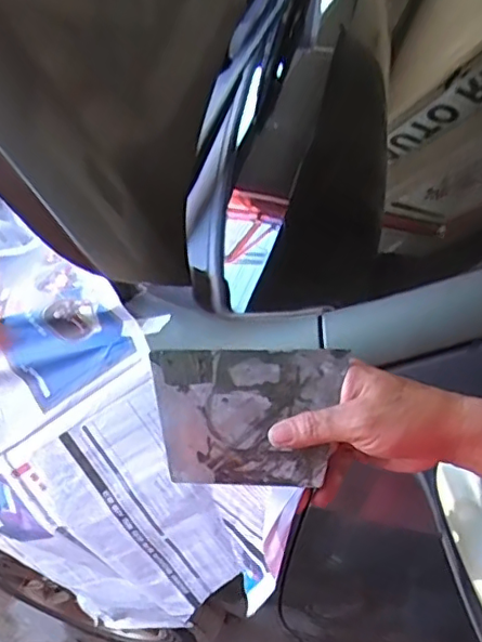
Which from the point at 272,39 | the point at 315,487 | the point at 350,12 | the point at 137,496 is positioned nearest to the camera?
the point at 315,487

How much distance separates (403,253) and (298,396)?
3.287 ft

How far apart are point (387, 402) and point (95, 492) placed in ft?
1.532

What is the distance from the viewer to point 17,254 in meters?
0.935

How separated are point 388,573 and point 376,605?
0.259 feet

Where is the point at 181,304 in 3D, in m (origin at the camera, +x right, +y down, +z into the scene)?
(-0.066, -0.012, 0.712)

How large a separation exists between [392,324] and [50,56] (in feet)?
1.359

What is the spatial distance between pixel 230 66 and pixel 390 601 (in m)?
0.859

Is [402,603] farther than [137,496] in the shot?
Yes

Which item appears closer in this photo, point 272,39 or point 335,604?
point 335,604

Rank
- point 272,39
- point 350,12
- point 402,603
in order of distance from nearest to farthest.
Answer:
point 402,603, point 272,39, point 350,12

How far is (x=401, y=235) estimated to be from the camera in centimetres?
142.1

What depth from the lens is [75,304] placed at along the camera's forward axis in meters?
0.732

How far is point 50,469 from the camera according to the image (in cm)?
76.4

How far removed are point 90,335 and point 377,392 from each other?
1.340 feet

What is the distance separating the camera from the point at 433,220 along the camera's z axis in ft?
4.612

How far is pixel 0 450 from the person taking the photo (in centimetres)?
78.6

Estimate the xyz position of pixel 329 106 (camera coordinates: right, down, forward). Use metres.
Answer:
(0.212, -0.486, 1.636)

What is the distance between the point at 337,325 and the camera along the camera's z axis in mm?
641

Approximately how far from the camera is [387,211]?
144.3 cm

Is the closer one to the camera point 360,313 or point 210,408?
point 210,408

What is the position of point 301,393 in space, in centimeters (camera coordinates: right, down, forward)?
(4.4, 5.4, 44.6)

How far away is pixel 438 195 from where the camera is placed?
138.6cm
